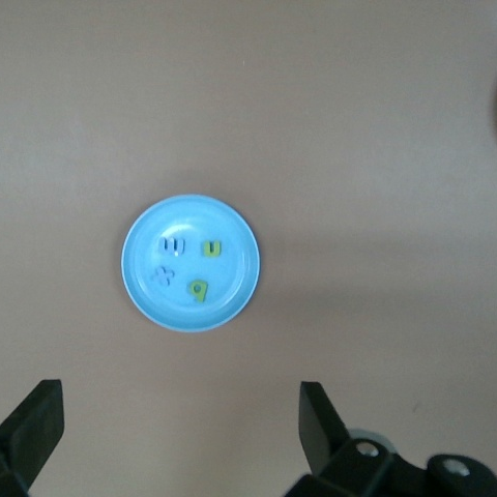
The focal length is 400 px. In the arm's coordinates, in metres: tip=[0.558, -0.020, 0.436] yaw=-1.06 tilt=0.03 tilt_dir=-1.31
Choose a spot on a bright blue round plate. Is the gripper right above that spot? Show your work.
Bright blue round plate: pixel (189, 251)
Spot straight below the gripper: (191, 266)
Gap right in the image ≈ -0.001 m
Gap up in the image ≈ 0.023 m
Image right, in the arm's axes = (cos(yaw), sin(yaw)) = (cos(-1.06), sin(-1.06)) = (0.489, -0.872)
Image up, in the arm's axes = (-sin(yaw), cos(yaw)) = (0.872, 0.489)
Move = gap right * image right + gap up * image up = -0.001 * (0.489, -0.872) + 0.023 * (0.872, 0.489) = (0.020, 0.012) m
Goal = tip + move = (0.558, -0.020) + (0.020, 0.012) = (0.578, -0.008) m
Length of the move = sqrt(0.020^2 + 0.012^2) = 0.023 m
Lined up (within 0.02 m)? 0.023 >= 0.02, so no
